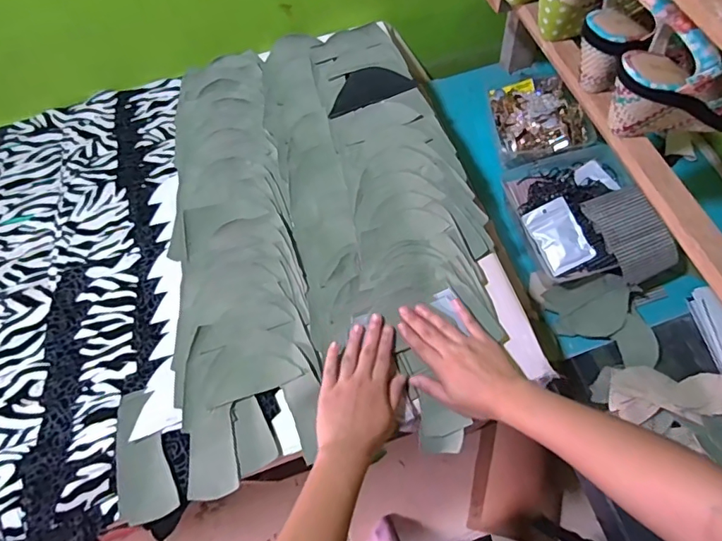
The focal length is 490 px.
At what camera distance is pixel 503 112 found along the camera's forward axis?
77.9cm

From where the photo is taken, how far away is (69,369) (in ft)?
2.044

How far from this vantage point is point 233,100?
75.4 centimetres

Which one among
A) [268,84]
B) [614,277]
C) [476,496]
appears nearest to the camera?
[614,277]

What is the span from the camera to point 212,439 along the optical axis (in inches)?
22.43

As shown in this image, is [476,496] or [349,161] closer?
[349,161]

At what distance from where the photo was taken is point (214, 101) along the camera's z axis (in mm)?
755

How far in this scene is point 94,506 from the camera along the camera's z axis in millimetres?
566

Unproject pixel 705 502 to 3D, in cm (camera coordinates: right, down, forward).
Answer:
(23.0, 15.3, 32.5)

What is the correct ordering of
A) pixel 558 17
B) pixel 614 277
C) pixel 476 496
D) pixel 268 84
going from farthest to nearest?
pixel 476 496 > pixel 268 84 > pixel 614 277 > pixel 558 17

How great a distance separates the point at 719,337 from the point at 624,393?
6.30 inches

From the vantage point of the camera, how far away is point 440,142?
0.669 meters

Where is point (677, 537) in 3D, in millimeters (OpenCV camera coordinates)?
(221, 184, 345)

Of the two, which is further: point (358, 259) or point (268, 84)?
point (268, 84)

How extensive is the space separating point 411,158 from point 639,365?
0.419 m

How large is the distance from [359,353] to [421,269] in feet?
0.420

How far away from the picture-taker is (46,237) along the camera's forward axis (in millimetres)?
704

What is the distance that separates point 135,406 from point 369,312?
27.5 cm

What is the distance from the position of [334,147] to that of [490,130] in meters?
0.318

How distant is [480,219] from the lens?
61.7cm

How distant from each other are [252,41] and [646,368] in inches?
30.36

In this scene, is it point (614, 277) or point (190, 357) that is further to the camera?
point (614, 277)

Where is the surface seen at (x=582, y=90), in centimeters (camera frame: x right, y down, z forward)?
(27.6, -22.4, 56.3)
